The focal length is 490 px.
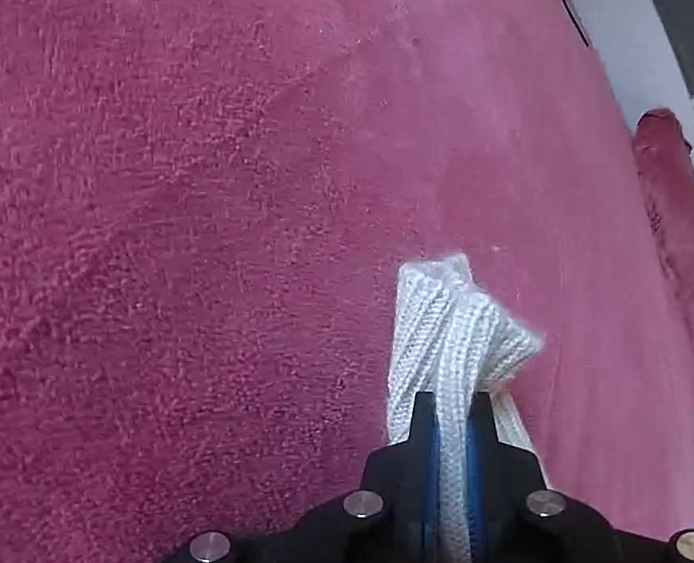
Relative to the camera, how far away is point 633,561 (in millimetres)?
60

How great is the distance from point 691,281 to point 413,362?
1230mm

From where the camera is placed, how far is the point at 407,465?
0.093m

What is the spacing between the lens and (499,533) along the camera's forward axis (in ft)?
0.239

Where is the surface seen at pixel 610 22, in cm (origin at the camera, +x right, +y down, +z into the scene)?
(66.4, -69.5, 104.2)

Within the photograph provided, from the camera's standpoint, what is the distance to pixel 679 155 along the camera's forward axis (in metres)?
1.034

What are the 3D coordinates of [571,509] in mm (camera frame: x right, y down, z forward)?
(37, 40, 72)

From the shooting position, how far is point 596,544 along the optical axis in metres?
0.061

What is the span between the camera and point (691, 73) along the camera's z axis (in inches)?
40.22

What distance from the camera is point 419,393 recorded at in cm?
12.0

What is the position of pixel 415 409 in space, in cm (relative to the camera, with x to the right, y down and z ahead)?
(1.6, 3.0, 11.4)

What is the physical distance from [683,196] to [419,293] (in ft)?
3.988

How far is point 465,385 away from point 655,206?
42.72 inches

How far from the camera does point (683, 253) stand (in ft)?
3.310

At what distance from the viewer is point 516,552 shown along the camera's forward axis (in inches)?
2.71
